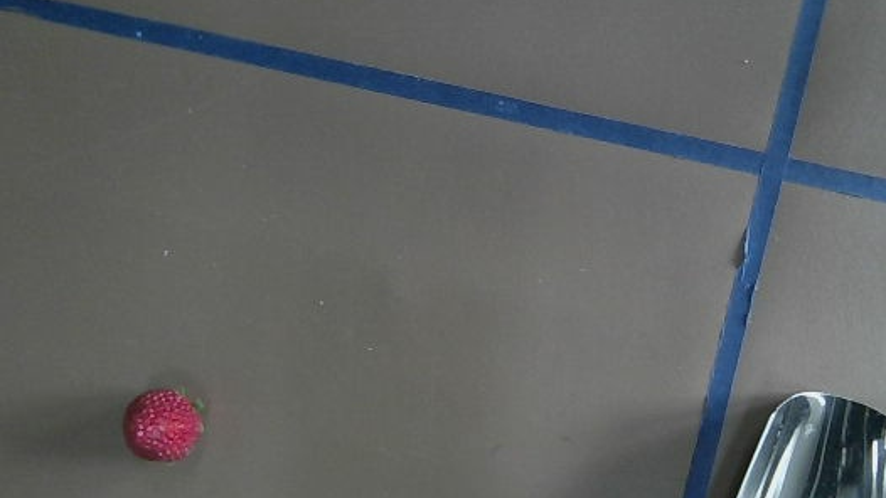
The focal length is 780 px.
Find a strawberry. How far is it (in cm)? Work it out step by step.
Position in the image: (162, 419)
Edge pixels: (163, 389), (163, 460)
Size in the image = 460 − 389 = 71 px
Real size ≈ 3.1 cm
Depth = focal length × real size / size in the image = 780 × 3.1 / 71 = 34.1 cm
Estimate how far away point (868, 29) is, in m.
0.336
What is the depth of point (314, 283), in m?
0.350
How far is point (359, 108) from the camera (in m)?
0.345
